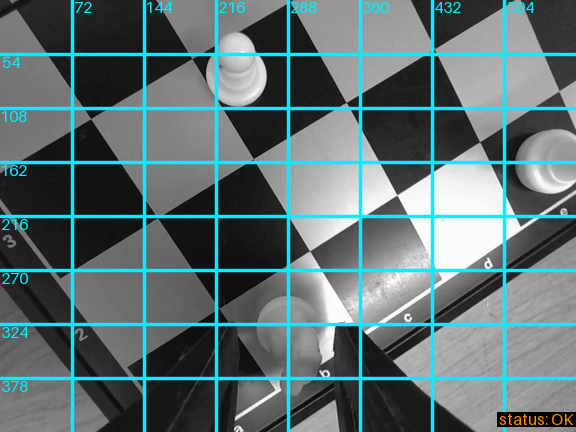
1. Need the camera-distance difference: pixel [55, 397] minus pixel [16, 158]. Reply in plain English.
Estimated 2 cm.
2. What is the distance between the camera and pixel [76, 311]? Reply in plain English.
Roughly 10 cm from the viewpoint.
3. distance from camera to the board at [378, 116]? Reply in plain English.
10 cm, roughly.
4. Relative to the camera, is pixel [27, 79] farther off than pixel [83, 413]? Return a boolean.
False
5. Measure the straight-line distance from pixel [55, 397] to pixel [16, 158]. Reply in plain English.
Roughly 8 cm in a straight line.
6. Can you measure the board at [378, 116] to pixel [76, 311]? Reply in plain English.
It comes to 10 cm.
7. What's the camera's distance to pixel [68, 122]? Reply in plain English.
It's about 9 cm away.
